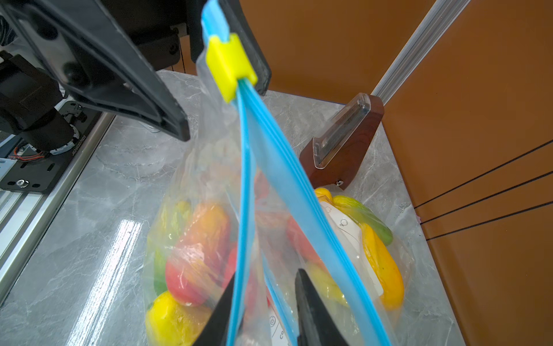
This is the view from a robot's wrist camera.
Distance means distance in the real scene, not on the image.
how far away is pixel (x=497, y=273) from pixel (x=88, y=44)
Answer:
57.0 cm
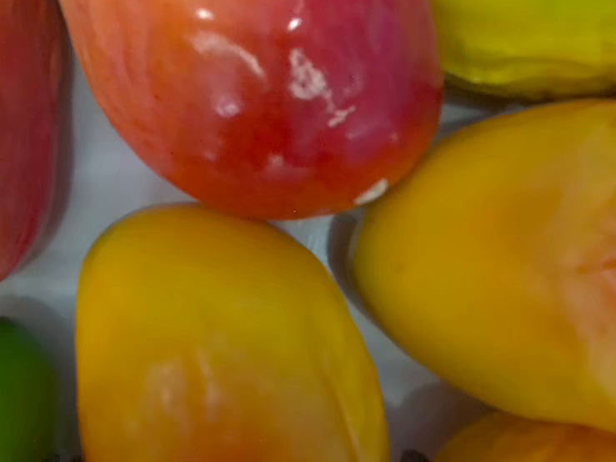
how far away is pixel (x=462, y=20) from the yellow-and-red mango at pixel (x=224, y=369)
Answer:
6.3 cm
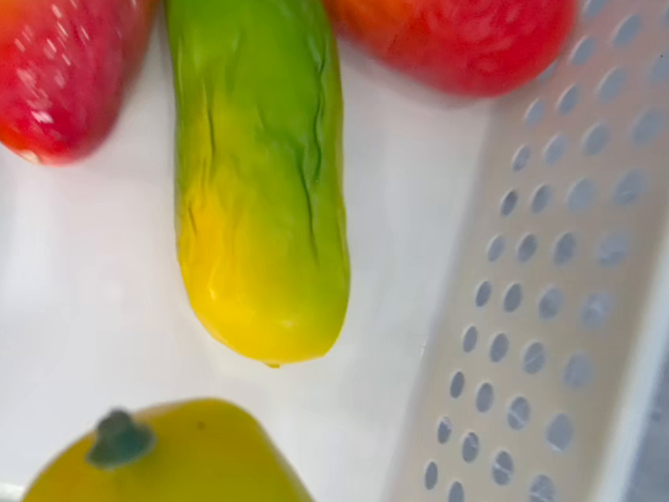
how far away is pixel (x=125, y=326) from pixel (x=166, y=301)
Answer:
1.7 cm
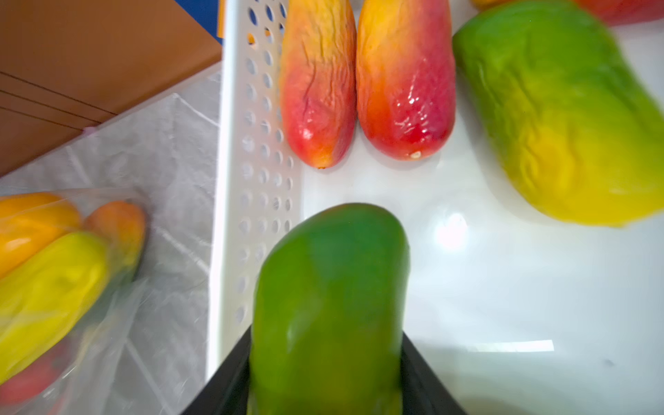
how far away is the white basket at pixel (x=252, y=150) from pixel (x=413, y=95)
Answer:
9.6 cm
